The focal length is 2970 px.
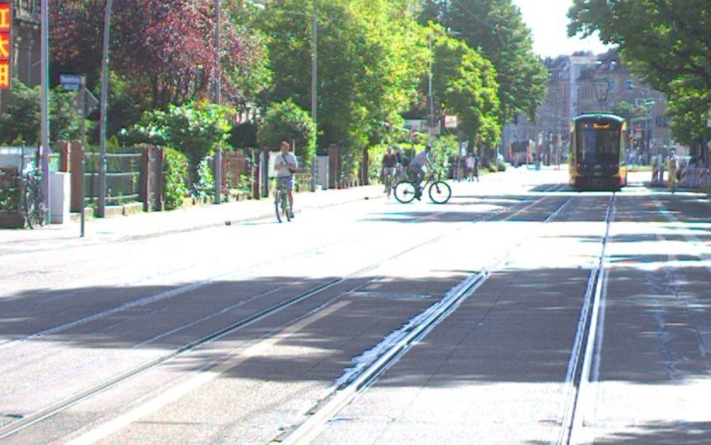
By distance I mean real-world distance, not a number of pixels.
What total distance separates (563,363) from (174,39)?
58525mm

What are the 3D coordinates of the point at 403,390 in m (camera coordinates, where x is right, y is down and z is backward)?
(0.31, 1.07, -19.10)

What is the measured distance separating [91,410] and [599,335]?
804 cm

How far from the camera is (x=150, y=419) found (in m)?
16.8

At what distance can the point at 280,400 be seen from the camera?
18089mm

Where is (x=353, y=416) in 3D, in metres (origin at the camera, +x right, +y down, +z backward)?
(-0.01, 1.11, -17.15)

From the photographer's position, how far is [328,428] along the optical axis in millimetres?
16319

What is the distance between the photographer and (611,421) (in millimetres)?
17196

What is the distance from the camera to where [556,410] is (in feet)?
57.4

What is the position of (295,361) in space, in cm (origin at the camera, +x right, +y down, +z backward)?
(-42, 98, -2117)

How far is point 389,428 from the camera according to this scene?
1638 centimetres

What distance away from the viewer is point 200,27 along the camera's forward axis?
78.9 m

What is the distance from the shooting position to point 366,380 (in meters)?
19.9

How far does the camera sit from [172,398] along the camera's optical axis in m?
17.9
